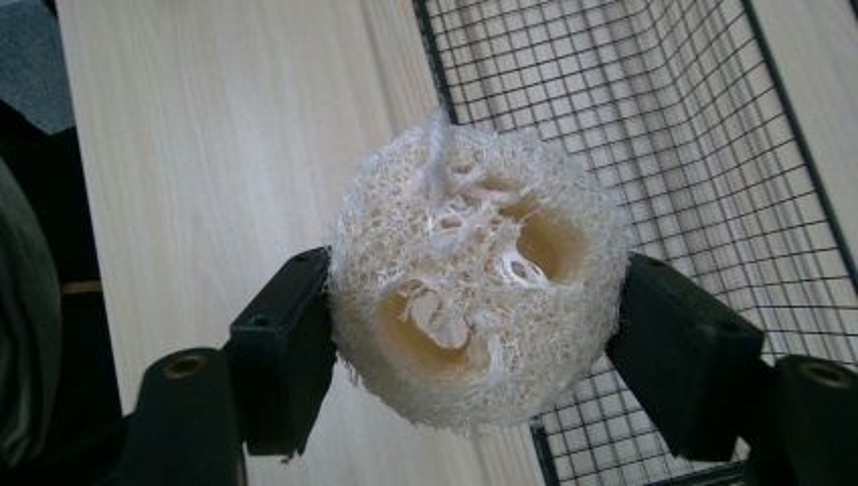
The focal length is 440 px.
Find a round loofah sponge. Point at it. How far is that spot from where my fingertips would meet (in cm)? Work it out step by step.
Where the fingertips would meet: pixel (463, 268), depth ≈ 11.2 cm
Round loofah sponge: pixel (480, 241), depth ≈ 7.5 cm
Ahead = object depth - fingertip depth = 7.5 - 11.2 = -3.7 cm
Right of the fingertips ≈ 0.0 cm
Down from the fingertips ≈ -0.7 cm
Straight-line distance = √(ahead² + right² + down²) = √((-3.7)² + 0.0² + (-0.7)²) = 3.8 cm
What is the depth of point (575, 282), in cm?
7.7
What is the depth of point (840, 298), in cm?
25.2
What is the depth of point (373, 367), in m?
0.08
